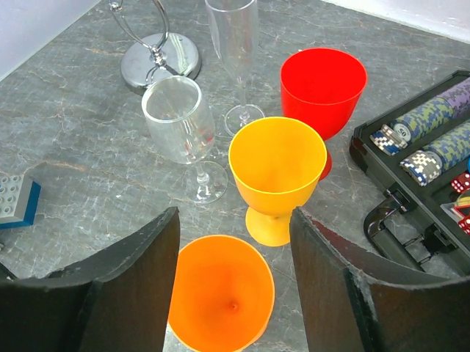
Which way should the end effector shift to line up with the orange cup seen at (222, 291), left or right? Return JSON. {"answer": "left"}
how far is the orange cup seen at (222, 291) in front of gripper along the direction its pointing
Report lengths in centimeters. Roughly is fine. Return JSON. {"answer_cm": 3}
